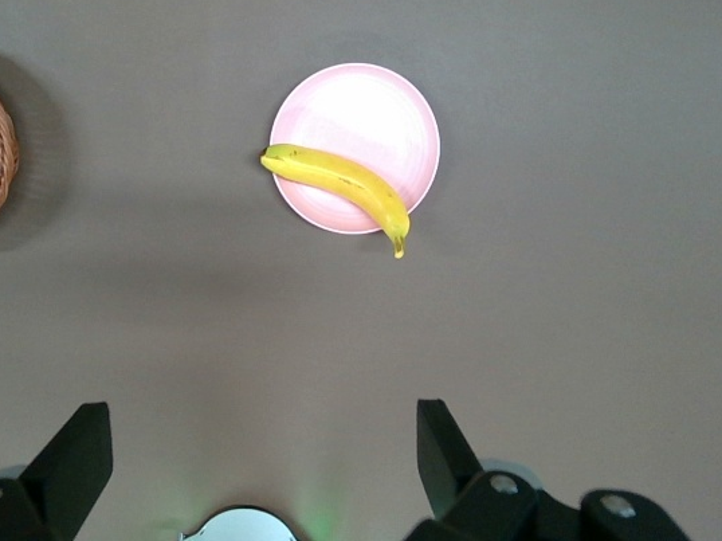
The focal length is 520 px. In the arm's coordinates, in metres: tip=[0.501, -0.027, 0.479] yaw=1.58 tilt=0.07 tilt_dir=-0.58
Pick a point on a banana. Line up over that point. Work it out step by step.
Banana: pixel (309, 165)
Going straight down, the gripper lands at: (299, 204)
Offset right in the picture ≈ 0.011 m
Offset up in the picture ≈ 0.048 m
Picture right, in the arm's axes = (cos(yaw), sin(yaw)) = (cos(1.58), sin(1.58)) = (-0.009, 1.000)
Picture up, in the arm's axes = (-sin(yaw), cos(yaw)) = (-1.000, -0.009)
Move = offset right × picture right + offset up × picture up = 0.011 × (-0.009, 1.000) + 0.048 × (-1.000, -0.009) = (-0.048, 0.011) m
New position = tip + move = (0.501, -0.027) + (-0.048, 0.011) = (0.453, -0.016) m
Length of the move = √((-0.048)² + 0.011²) = 0.049 m
Already lined up (within 0.02 m)? 0.049 ≥ 0.02, so no
